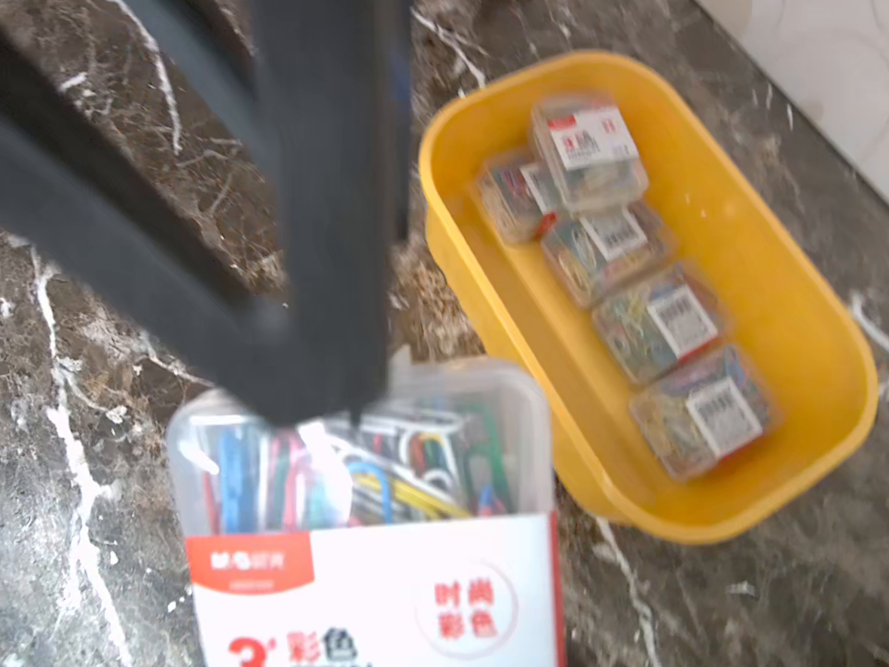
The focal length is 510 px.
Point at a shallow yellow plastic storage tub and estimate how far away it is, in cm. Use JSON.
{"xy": [796, 331], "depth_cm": 27.6}
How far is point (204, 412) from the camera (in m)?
0.069
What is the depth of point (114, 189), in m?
0.048
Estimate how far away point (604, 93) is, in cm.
30.7
